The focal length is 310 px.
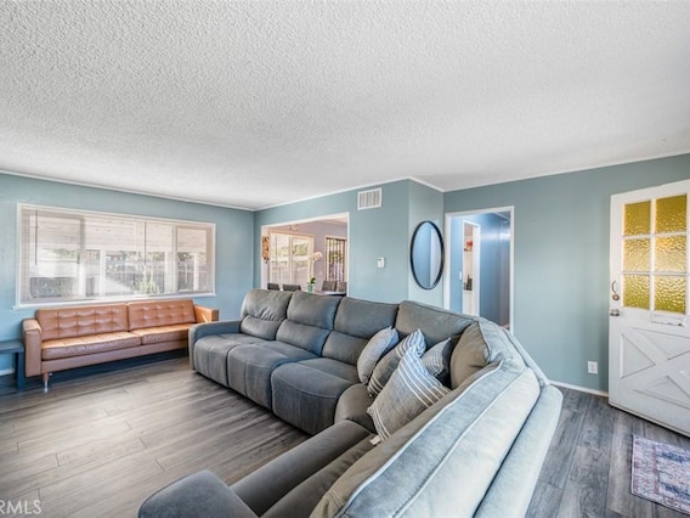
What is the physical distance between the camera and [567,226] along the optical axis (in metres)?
3.53

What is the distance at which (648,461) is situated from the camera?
2179mm

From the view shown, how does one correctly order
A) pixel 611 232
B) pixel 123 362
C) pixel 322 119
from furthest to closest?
pixel 123 362 > pixel 611 232 > pixel 322 119

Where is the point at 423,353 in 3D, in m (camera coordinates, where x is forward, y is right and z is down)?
(2.11, 0.54, 0.64)

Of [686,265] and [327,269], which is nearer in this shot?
[686,265]

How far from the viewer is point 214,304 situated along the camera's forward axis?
19.1 ft

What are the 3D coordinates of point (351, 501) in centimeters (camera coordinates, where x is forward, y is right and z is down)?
(57, 1, 45)

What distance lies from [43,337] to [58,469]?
2500 mm

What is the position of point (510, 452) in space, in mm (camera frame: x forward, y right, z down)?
(850, 458, 535)

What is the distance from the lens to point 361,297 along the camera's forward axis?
4449 millimetres

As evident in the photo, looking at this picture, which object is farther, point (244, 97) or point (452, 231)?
point (452, 231)

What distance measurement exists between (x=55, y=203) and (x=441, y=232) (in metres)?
5.37

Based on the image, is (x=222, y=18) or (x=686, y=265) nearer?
(x=222, y=18)

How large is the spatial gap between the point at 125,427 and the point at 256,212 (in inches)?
178

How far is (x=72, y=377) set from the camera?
3698mm

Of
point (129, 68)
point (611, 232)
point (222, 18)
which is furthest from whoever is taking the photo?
point (611, 232)

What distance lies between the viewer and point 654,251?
2832 millimetres

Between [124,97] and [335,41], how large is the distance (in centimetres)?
155

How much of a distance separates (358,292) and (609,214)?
3034 mm

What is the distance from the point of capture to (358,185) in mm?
4422

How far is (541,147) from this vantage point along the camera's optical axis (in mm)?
2900

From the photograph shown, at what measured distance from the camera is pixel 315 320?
3.34m

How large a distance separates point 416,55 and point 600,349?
353 cm
